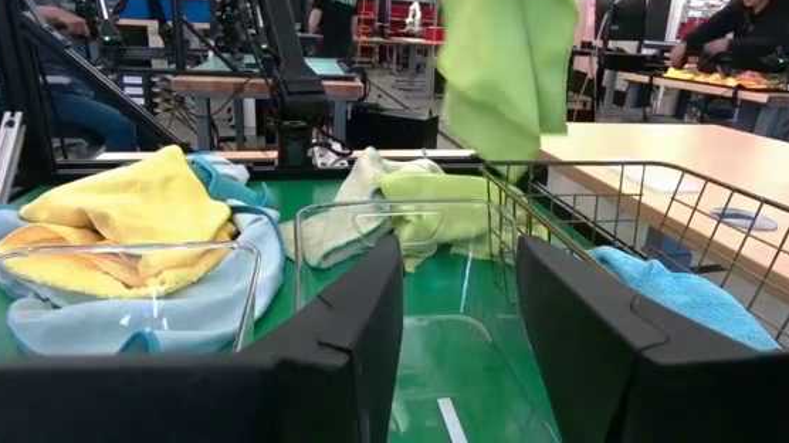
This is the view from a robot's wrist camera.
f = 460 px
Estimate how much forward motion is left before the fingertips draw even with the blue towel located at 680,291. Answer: 169 millimetres
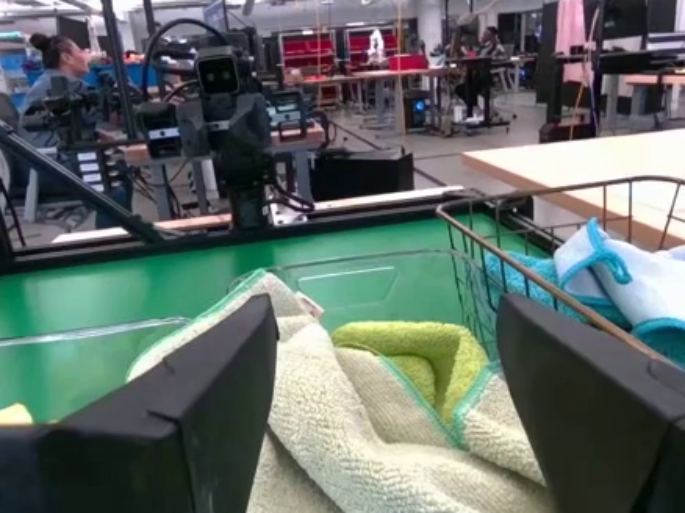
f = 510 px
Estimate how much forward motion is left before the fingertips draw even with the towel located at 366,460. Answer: 36 millimetres
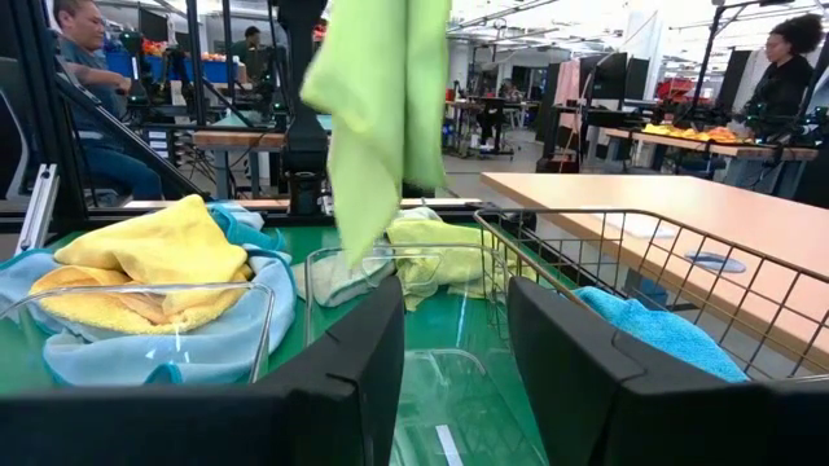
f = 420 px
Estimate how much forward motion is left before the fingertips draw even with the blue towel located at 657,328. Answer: 169 millimetres
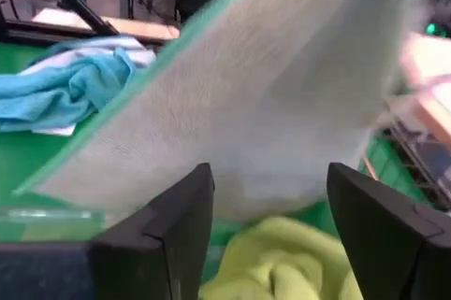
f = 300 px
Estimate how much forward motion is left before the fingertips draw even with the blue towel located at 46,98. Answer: 312 millimetres
